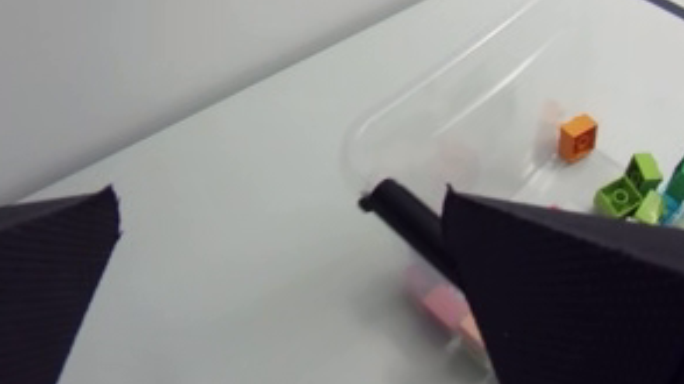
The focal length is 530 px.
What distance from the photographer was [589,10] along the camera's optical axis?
373 mm

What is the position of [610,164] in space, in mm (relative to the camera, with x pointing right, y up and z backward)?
(251, 14, -450)

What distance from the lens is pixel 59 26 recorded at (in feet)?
1.362

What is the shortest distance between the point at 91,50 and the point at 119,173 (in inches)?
5.21

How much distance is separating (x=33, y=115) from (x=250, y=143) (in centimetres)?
22.4

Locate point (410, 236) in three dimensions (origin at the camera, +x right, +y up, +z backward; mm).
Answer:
(31, -21, -237)

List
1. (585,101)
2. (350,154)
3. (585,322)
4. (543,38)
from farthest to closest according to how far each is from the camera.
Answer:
(585,101), (543,38), (350,154), (585,322)

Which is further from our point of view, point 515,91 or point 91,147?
point 91,147

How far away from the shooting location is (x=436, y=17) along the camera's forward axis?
0.607 meters

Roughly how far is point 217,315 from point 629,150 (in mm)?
397

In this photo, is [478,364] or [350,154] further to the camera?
[478,364]

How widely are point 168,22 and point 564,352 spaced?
0.488m

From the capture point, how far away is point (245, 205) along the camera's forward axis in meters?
0.475

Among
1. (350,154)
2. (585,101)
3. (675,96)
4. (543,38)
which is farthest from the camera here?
(675,96)

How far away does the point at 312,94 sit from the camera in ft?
1.815

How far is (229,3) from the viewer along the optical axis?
1.639 ft

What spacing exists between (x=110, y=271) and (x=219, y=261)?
104 mm

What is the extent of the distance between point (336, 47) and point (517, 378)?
1.775 ft

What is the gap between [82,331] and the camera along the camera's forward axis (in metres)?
0.408

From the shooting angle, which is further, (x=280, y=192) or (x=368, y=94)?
(x=368, y=94)

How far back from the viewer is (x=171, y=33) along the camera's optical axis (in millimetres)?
487

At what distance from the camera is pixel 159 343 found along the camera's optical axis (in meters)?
0.400

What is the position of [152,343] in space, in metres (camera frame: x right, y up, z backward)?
(-0.148, -0.130, -0.401)
